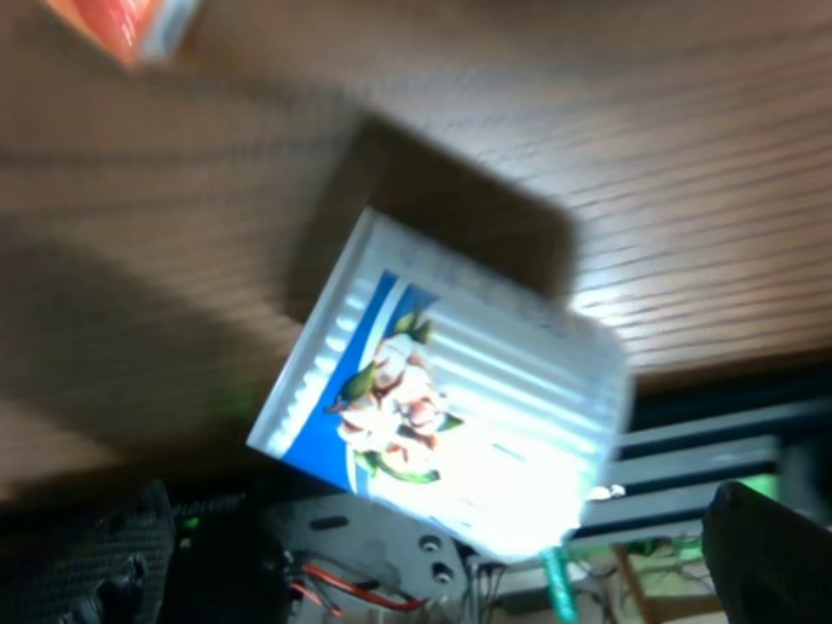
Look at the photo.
[request] Along the line the hand is pointing, how far ahead of the fingertips does the blue-white box seen at <446, 416> lie in centimeters?
[reply] 4.2
[request] how far sideways is the blue-white box seen at <446, 416> from the tool tip
[centimeters]
[reply] right 0.4
